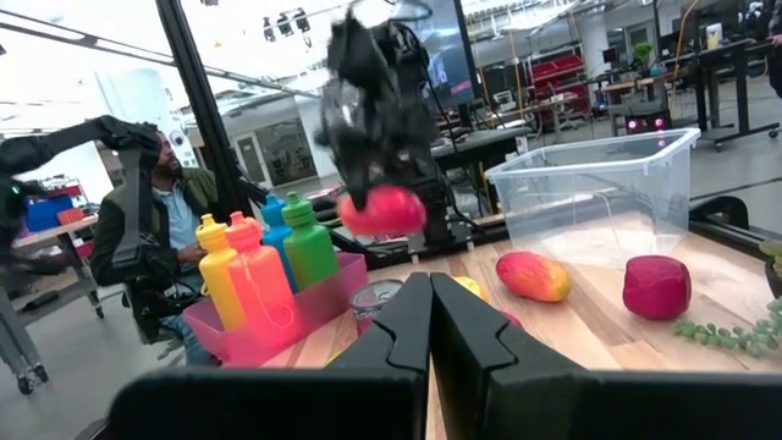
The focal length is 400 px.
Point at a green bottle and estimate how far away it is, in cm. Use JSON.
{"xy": [308, 246], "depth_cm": 59.3}
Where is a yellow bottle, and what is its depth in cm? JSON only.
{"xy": [210, 232], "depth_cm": 54.8}
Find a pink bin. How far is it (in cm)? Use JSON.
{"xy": [240, 348], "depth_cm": 51.8}
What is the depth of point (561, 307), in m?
0.48
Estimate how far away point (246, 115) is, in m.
5.03
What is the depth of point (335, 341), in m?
0.55
